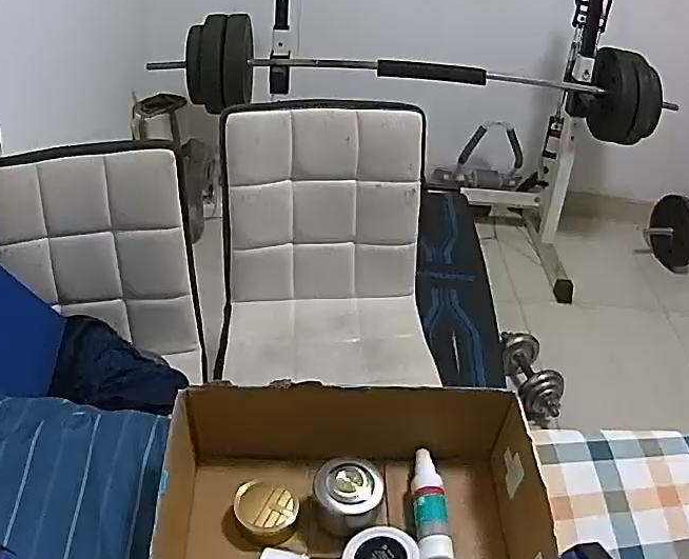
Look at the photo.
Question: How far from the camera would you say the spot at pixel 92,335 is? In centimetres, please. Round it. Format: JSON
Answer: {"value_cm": 107}

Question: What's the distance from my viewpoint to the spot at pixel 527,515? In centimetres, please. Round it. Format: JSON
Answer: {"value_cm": 54}

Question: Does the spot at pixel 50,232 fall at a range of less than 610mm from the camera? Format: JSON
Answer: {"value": false}

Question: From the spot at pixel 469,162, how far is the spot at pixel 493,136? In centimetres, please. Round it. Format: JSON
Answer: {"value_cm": 13}

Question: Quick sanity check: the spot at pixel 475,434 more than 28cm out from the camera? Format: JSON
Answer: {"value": true}

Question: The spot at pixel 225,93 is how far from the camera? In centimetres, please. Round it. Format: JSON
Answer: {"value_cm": 176}

